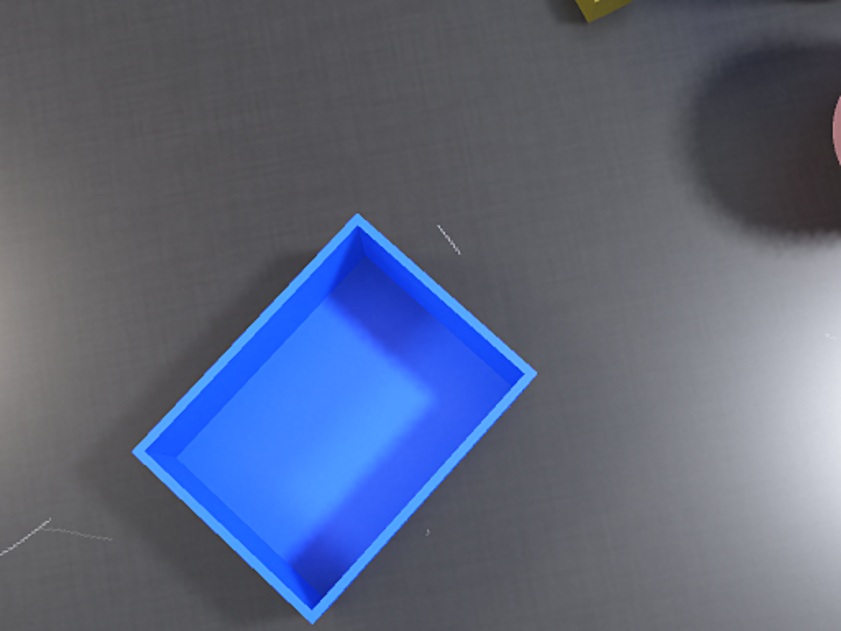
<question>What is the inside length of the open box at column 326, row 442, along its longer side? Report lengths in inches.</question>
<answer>3.5 inches</answer>
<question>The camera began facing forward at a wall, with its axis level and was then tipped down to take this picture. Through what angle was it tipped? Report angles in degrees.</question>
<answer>80°</answer>
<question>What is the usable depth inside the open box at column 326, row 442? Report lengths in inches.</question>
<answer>1.6 inches</answer>
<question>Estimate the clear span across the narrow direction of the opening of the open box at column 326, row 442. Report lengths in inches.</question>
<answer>2.6 inches</answer>
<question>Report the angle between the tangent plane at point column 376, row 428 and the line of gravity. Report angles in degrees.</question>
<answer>90°</answer>
